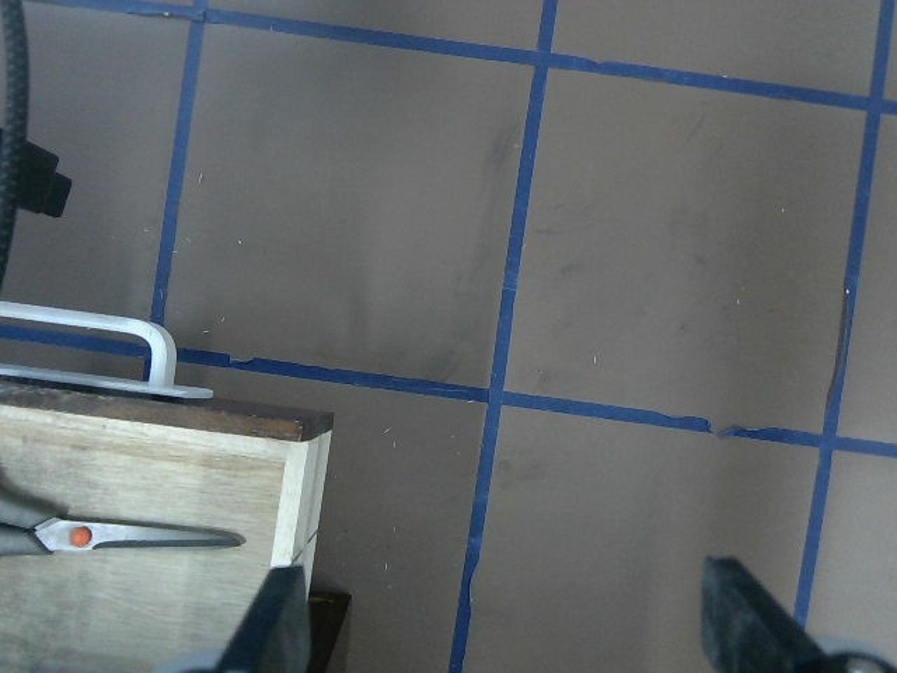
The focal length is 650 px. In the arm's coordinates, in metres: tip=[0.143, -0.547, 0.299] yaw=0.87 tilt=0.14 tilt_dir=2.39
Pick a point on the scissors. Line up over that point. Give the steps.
Scissors: at (35, 529)
Going straight down, the gripper lands at: (469, 436)
Error right in the image ≈ -0.226 m
Error up in the image ≈ -0.030 m
Image right, in the arm's axes = (cos(yaw), sin(yaw)) = (cos(0.87), sin(0.87)) = (0.645, 0.764)
Image up, in the arm's axes = (-sin(yaw), cos(yaw)) = (-0.764, 0.645)
Move = error right × image right + error up × image up = -0.226 × (0.645, 0.764) + (-0.030) × (-0.764, 0.645) = (-0.123, -0.192) m
New position = tip + move = (0.143, -0.547) + (-0.123, -0.192) = (0.020, -0.739) m
Distance to move = √((-0.123)² + (-0.192)²) = 0.228 m
Lined up already (within 0.02 m)? 0.228 ≥ 0.02, so no
